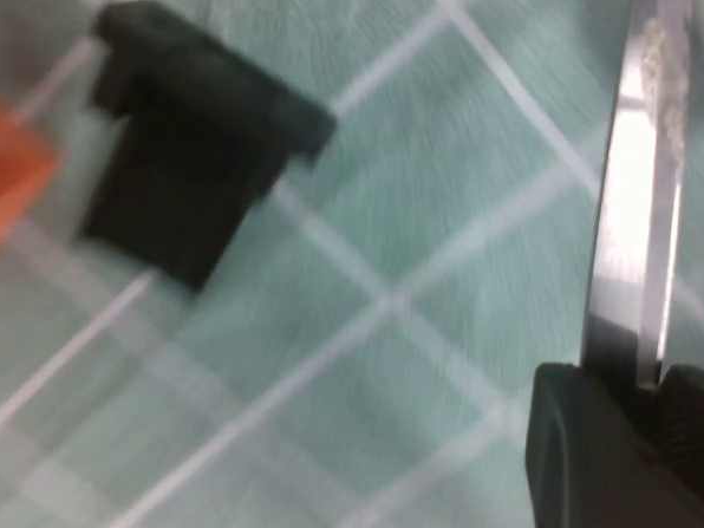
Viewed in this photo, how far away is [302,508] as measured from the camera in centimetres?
18.6

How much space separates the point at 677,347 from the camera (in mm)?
157

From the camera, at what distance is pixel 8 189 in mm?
144

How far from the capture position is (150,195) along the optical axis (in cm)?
15.1

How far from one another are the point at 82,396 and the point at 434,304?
91 mm

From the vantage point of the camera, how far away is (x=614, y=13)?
0.14 metres

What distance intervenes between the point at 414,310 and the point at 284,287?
30 millimetres

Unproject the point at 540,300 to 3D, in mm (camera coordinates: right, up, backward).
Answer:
(42, -8, -160)

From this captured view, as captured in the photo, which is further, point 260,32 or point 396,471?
point 396,471

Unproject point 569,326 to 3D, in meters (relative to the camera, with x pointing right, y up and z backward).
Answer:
(0.049, -0.014, -0.160)

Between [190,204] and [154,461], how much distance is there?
0.07m

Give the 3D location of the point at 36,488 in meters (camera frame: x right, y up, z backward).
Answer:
(-0.084, -0.060, -0.190)

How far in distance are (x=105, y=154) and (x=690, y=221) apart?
124 mm

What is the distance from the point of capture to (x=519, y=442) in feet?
0.56

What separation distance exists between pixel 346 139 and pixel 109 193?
5.1cm

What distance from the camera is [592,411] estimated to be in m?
0.09

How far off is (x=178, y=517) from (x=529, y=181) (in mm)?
125

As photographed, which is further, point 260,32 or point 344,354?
point 344,354

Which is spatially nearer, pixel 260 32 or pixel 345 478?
pixel 260 32

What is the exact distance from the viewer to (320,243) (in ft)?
0.52

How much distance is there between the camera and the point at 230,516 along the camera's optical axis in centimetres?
18.8
